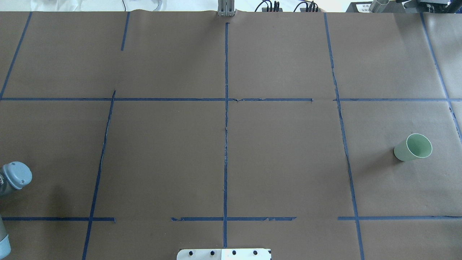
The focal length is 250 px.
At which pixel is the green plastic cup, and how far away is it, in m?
(401, 152), 0.790 m
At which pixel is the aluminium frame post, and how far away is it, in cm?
(225, 8), 99.0 cm
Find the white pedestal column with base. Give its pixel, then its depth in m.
(205, 254), 0.710 m
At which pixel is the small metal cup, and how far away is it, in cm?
(375, 7), 107.8 cm
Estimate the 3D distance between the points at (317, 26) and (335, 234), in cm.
77.8
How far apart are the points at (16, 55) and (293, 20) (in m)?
1.078
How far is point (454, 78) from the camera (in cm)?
93.7
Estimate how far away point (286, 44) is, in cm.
98.3
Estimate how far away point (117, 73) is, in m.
0.931
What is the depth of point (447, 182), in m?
0.797
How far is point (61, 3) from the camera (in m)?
1.161
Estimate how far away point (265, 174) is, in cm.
80.1
